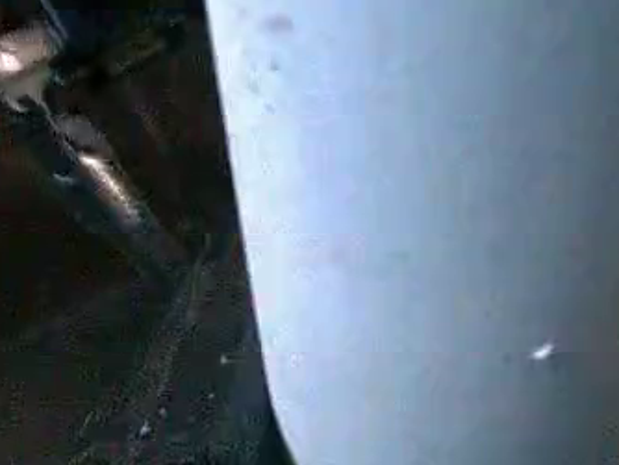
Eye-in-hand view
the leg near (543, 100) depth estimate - 4 cm
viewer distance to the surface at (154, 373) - 7 cm
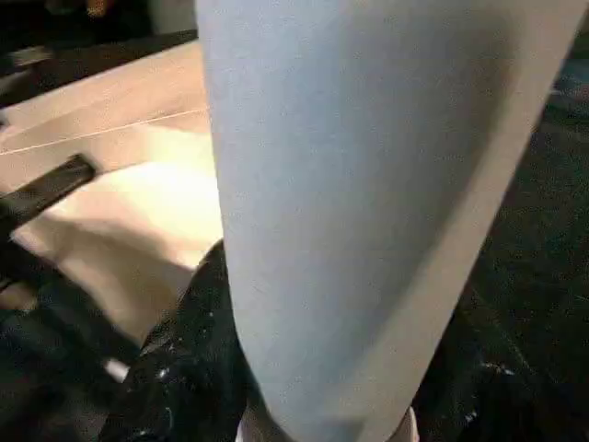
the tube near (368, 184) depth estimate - 5 cm
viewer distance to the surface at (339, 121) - 4 cm
